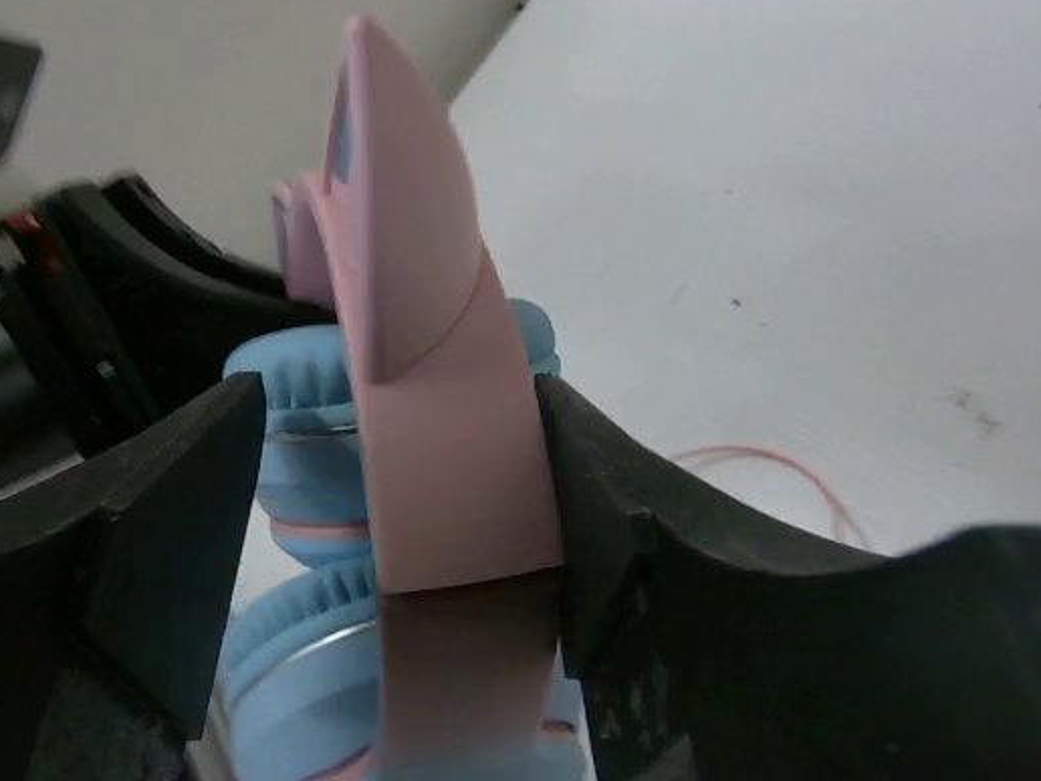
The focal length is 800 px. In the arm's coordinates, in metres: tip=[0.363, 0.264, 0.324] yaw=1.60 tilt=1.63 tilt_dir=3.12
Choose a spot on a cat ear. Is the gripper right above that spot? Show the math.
Cat ear: at (410, 241)
Where the gripper would land: (898, 743)
Error right in the image ~ 0.026 m (as if seen from straight overhead; perspective puts the point's pixel left of the landing spot)
Error up in the image ~ 0.001 m
Image right, in the arm's axes = (cos(yaw), sin(yaw)) = (cos(1.60), sin(1.60)) = (-0.029, 1.000)
Image up, in the arm's axes = (-sin(yaw), cos(yaw)) = (-1.000, -0.029)
Move = error right * image right + error up * image up = 0.026 * (-0.029, 1.000) + 0.001 * (-1.000, -0.029) = (-0.002, 0.026) m
New position = tip + move = (0.363, 0.264) + (-0.002, 0.026) = (0.361, 0.290) m
Distance to move = sqrt((-0.002)**2 + 0.026**2) = 0.026 m
Lined up (within 0.02 m)? 0.026 >= 0.02, so no
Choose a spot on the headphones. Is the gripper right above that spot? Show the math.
Headphones: at (404, 658)
Where the gripper would land: (898, 743)
Error right in the image ~ 0.002 m
Error up in the image ~ -0.048 m (as if seen from straight overhead; perspective puts the point's pixel above the landing spot)
Image right, in the arm's axes = (cos(yaw), sin(yaw)) = (cos(1.60), sin(1.60)) = (-0.029, 1.000)
Image up, in the arm's axes = (-sin(yaw), cos(yaw)) = (-1.000, -0.029)
Move = error right * image right + error up * image up = 0.002 * (-0.029, 1.000) + (-0.048) * (-1.000, -0.029) = (0.048, 0.003) m
New position = tip + move = (0.363, 0.264) + (0.048, 0.003) = (0.411, 0.267) m
Distance to move = sqrt(0.048**2 + 0.003**2) = 0.048 m
Lined up (within 0.02 m)? 0.048 >= 0.02, so no
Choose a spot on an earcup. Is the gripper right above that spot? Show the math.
Earcup: at (311, 493)
Where the gripper would land: (898, 743)
Error right in the image ~ -0.030 m
Error up in the image ~ -0.006 m (as if seen from straight overhead; perspective puts the point's pixel above the landing spot)
Image right, in the arm's axes = (cos(yaw), sin(yaw)) = (cos(1.60), sin(1.60)) = (-0.029, 1.000)
Image up, in the arm's axes = (-sin(yaw), cos(yaw)) = (-1.000, -0.029)
Move = error right * image right + error up * image up = -0.030 * (-0.029, 1.000) + (-0.006) * (-1.000, -0.029) = (0.007, -0.030) m
New position = tip + move = (0.363, 0.264) + (0.007, -0.030) = (0.370, 0.234) m
Distance to move = sqrt(0.007**2 + (-0.030)**2) = 0.031 m
Lined up (within 0.02 m)? 0.031 >= 0.02, so no
